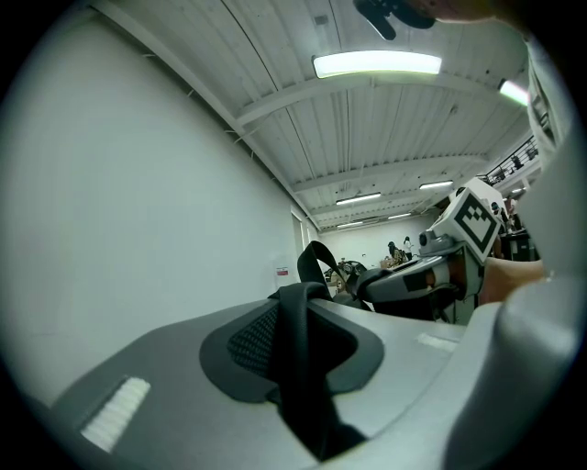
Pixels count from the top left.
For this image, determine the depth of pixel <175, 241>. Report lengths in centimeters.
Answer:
71.4 centimeters
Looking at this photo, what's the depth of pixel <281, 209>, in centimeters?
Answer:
266.0 centimeters
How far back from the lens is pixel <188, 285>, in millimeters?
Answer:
731 millimeters
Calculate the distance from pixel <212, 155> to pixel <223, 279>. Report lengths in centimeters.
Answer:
115.1 centimeters
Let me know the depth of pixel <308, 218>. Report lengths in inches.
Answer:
187.5 inches
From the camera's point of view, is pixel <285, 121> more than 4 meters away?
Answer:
No
